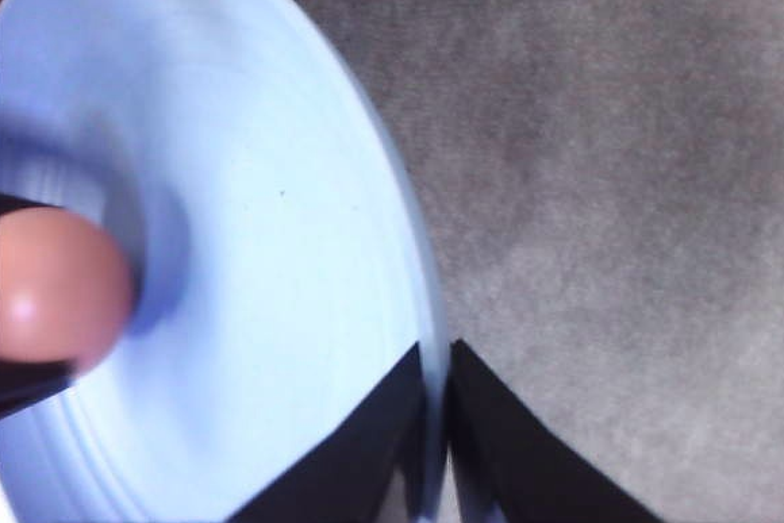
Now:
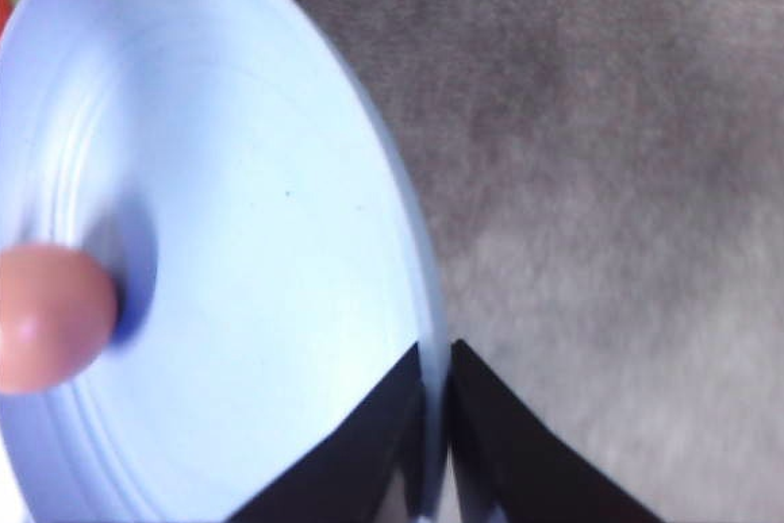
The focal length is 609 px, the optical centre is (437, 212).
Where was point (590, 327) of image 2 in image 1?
[614, 332]
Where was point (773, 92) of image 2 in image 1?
[778, 117]
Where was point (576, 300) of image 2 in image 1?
[602, 307]
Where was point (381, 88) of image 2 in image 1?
[422, 117]
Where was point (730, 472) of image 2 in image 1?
[748, 465]
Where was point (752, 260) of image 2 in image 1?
[763, 267]
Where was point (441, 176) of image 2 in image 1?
[476, 195]
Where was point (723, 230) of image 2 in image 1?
[737, 240]
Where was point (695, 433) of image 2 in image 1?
[714, 429]
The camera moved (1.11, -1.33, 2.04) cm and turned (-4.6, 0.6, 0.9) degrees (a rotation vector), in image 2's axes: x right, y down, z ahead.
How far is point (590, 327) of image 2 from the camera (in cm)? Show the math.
Match in image 1: (614, 332)
Lens distortion: small
Without the rotation = (614, 332) rotated by (4.6, -0.6, -0.9) degrees = (606, 279)
Parallax in y = 279 − 327 = -48 px
Pixels from centre = 279 − 212 = 67 px
Depth = (focal length × move down − pixels from centre × move ahead) ÷ parallax = (609 × (-1.33) − 67 × 2.04) ÷ (-48) = (-809.97 − 136.68) ÷ (-48) = -946.65 ÷ (-48) = 19.7 cm
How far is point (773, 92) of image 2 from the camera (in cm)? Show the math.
Match in image 1: (778, 117)
Lens distortion: small
Without the rotation = (778, 117) rotated by (4.6, -0.6, -0.9) degrees = (773, 61)
Parallax in y = 61 − 92 = -31 px
Pixels from centre = 61 − 212 = -151 px
Depth = (focal length × move down − pixels from centre × move ahead) ÷ parallax = (609 × (-1.33) − (-151) × 2.04) ÷ (-31) = (-809.97 − (-308.04)) ÷ (-31) = -501.93 ÷ (-31) = 16.2 cm
